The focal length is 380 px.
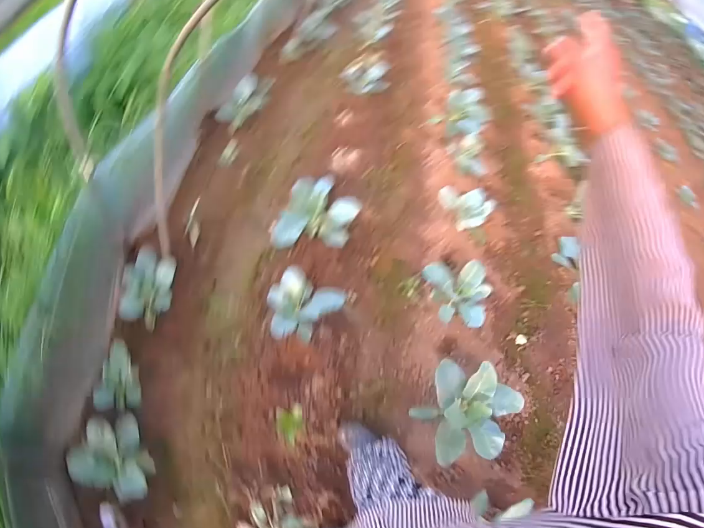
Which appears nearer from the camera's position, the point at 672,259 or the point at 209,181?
the point at 672,259

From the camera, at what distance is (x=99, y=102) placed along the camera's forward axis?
1.333m

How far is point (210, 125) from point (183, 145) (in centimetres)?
27.0

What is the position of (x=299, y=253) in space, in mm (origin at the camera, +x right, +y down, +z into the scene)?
(-217, -42, 1575)

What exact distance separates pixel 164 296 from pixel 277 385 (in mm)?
522

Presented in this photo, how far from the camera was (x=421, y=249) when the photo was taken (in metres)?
1.650

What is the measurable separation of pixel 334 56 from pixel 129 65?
136.4cm

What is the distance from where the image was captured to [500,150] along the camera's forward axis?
1.994 meters

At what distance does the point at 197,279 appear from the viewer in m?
1.478

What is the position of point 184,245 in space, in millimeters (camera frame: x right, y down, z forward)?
(-707, -73, 1494)

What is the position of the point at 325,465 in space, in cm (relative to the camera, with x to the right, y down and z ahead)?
(-11.2, 67.0, 115.2)

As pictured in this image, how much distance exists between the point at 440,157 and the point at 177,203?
1.276m

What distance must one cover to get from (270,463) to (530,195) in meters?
1.719

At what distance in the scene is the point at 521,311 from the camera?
1507 millimetres

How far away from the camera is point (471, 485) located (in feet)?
3.640

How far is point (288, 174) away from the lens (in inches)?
71.38

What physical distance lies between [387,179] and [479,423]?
119.3cm

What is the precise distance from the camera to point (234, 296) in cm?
148.9

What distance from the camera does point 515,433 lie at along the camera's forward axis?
4.000 ft
